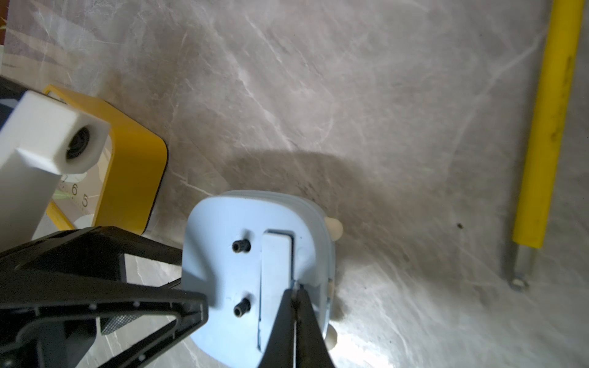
1. The yellow clock near column 127, row 159: left or right of the hand?
Left
2. Camera distance of the long lid near column 276, row 271 (cm)?
About 10.0 cm
3. How far apart sideways are the gripper tips and the long lid near column 276, row 271, and in what direction (cm)?
Left 0.9 cm
4. how much further forward from fingertips to the yellow clock near column 127, row 159
Report lengths in cm.
About 9.2 cm
